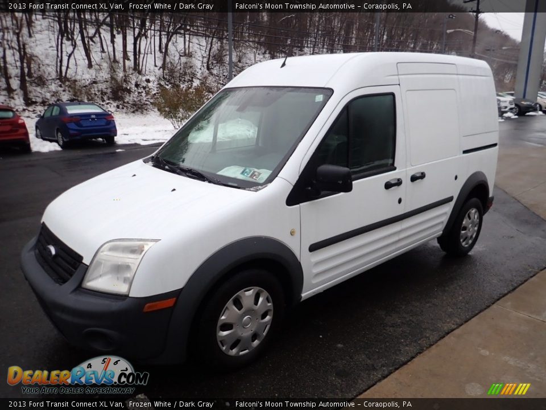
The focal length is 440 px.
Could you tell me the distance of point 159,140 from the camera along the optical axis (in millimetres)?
15992

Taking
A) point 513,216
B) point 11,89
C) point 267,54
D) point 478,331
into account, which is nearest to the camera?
point 478,331

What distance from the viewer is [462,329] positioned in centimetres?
342

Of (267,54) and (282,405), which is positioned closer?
(282,405)

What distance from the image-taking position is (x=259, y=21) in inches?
1377

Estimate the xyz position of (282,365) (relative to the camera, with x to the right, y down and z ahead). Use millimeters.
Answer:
(67, 1075, 2967)

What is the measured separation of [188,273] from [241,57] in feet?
119

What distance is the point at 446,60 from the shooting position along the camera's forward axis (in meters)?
4.19

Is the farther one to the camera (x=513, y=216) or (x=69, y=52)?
(x=69, y=52)

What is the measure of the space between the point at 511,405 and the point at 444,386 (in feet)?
1.22

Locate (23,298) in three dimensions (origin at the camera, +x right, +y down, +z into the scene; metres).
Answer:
(-2.16, 0.81, 3.83)

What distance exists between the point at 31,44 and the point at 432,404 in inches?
1144

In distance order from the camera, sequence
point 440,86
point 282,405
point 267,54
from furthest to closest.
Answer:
1. point 267,54
2. point 440,86
3. point 282,405

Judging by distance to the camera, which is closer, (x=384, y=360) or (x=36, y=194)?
(x=384, y=360)

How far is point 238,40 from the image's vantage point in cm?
3531

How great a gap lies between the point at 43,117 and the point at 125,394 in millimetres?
14443

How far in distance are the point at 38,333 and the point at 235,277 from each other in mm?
1732

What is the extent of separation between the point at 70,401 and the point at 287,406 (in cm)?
129

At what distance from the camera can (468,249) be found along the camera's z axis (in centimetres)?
487

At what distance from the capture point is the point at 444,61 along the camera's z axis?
4156mm

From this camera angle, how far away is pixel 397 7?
36062mm

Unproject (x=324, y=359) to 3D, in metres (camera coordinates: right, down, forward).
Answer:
(0.35, 1.06, 3.03)

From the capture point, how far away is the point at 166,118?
1781 cm
